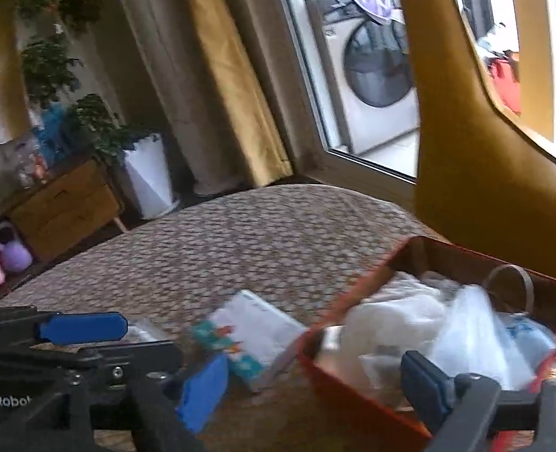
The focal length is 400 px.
From where the picture was taken, the spot at <381, 67> is about 1.827 metres away.
Of the white tissue pack at <250, 334> and the red tin box at <367, 398>, the one sitting further away is the white tissue pack.
The estimated depth of the spot at <135, 253> from the camera is 0.699 metres.
Given the spot at <375, 41> and the spot at <527, 362>, the farther one from the lens is the spot at <375, 41>.
Looking at the spot at <156, 210> and the spot at <400, 7>, the one further back is the spot at <156, 210>.
From the viewpoint of this photo, the spot at <481, 239> is 0.694 metres away.
